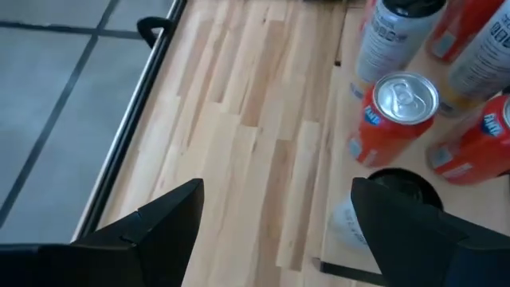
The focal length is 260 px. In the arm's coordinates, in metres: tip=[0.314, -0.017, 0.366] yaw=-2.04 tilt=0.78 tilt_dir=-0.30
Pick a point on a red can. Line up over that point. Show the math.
Red can: pixel (468, 13)
Going straight down, the gripper lands at: (297, 243)
Error right in the picture ≈ 0.213 m
Error up in the picture ≈ 0.234 m
Picture right, in the arm's axes = (cos(yaw), sin(yaw)) = (cos(-2.04), sin(-2.04)) = (-0.452, -0.892)
Picture up, in the arm's axes = (-sin(yaw), cos(yaw)) = (0.892, -0.452)
Move = error right × picture right + error up × picture up = 0.213 × (-0.452, -0.892) + 0.234 × (0.892, -0.452) = (0.112, -0.296) m
New position = tip + move = (0.314, -0.017) + (0.112, -0.296) = (0.426, -0.313) m
Length of the move = √(0.112² + (-0.296)²) = 0.316 m
Lined up before the move (within 0.02 m)? 0.316 ≥ 0.02, so no
